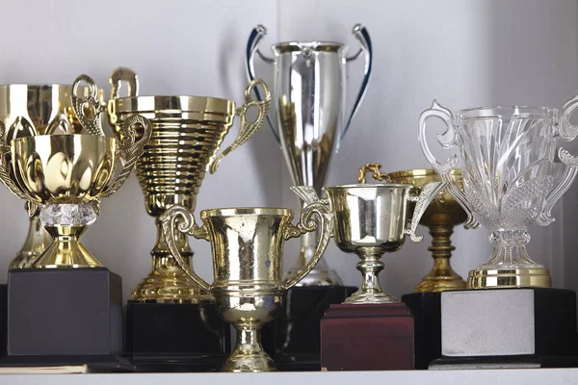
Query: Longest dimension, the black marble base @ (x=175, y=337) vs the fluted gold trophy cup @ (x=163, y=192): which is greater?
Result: the fluted gold trophy cup
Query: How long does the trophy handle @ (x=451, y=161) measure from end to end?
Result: around 13 cm
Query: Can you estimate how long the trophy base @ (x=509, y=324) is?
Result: around 13 cm
